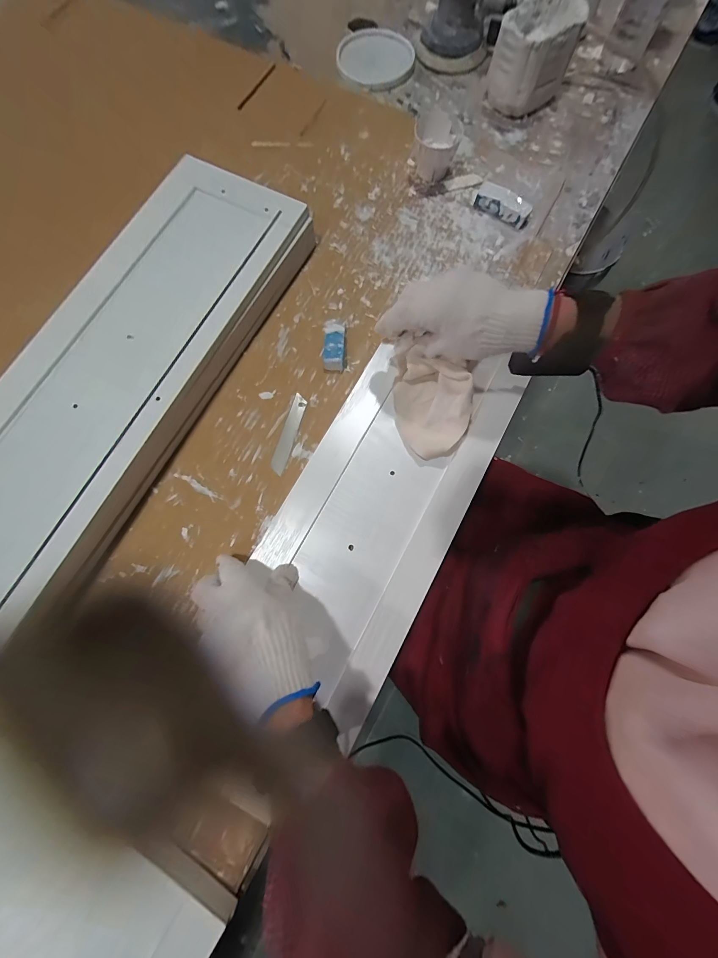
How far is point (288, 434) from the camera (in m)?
0.40
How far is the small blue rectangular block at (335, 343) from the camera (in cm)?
41.4
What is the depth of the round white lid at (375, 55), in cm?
54.0
